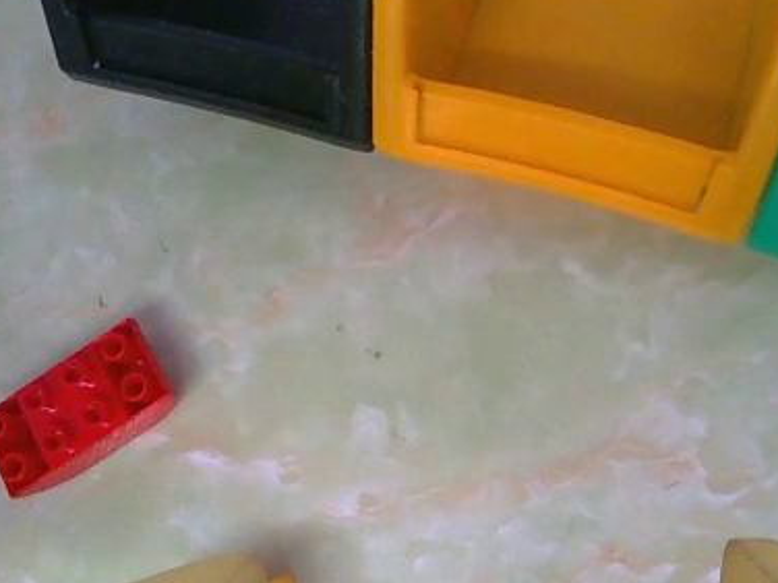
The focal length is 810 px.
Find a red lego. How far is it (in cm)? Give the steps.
Location: (102, 397)
Opposite edges: (48, 370), (105, 456)
Size in the image = sqrt((105 - 48)**2 + (456 - 370)**2) = 103 px
Physical size ~ 3.5 cm
Depth = focal length * physical size / size in the image = 810 * 3.5 / 103 = 27.5 cm
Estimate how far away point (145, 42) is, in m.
0.269
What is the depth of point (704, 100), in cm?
28.0
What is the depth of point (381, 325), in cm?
28.1
